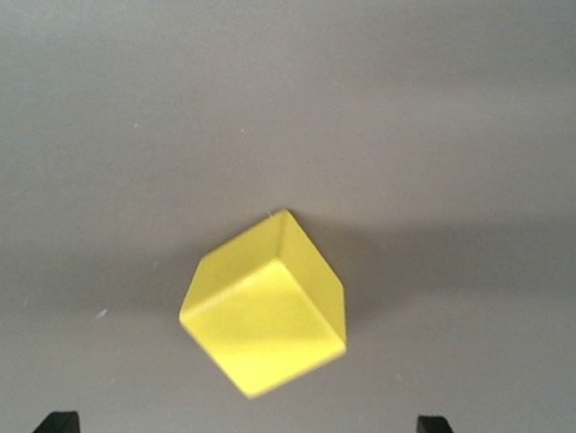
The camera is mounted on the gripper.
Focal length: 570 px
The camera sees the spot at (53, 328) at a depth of 291 millimeters.
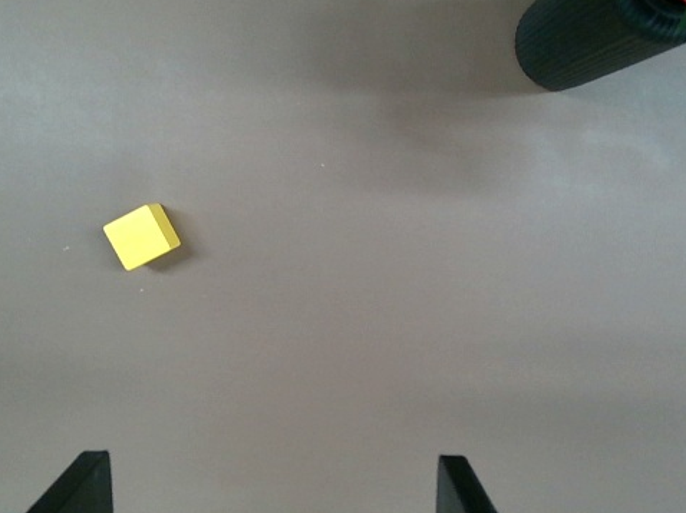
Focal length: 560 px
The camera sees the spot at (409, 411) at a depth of 612 millimeters.
